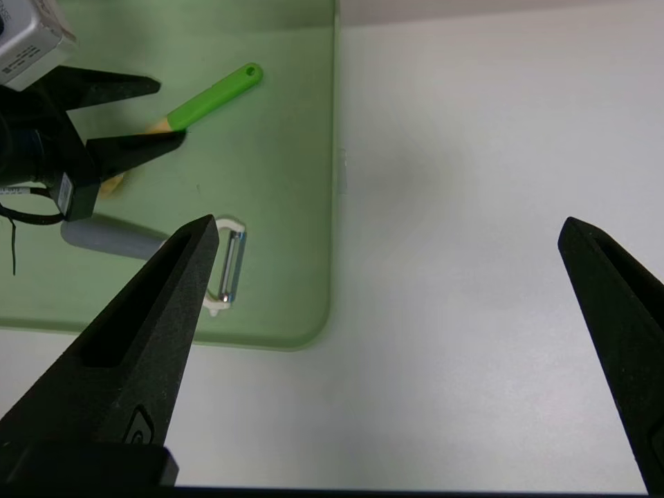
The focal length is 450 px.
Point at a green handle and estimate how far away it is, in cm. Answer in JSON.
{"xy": [244, 78], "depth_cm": 31.2}
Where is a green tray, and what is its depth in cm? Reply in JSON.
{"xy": [250, 170], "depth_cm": 32.6}
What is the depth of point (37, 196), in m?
0.36
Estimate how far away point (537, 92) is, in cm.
28.7
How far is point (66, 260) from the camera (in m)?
0.36
